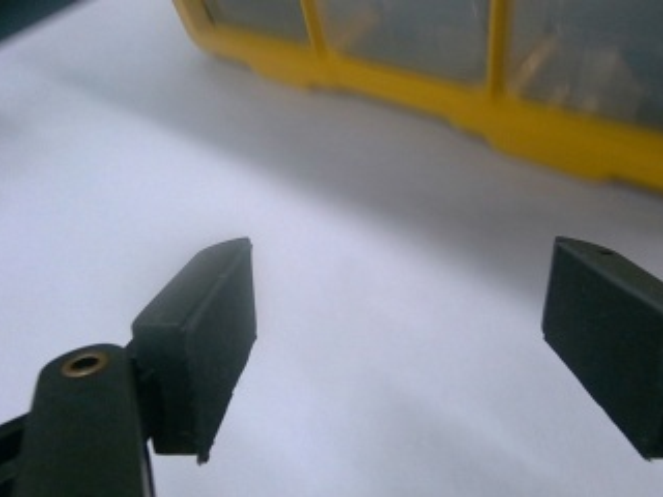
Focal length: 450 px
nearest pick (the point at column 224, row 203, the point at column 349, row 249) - The point at column 349, row 249
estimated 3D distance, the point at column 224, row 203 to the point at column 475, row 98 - 5.7 inches
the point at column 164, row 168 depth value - 11.5 inches
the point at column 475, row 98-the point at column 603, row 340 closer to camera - The point at column 603, row 340
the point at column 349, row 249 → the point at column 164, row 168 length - 5.8 inches
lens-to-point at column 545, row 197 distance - 8.1 inches
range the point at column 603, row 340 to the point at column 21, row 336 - 10.0 inches
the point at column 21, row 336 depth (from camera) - 9.1 inches
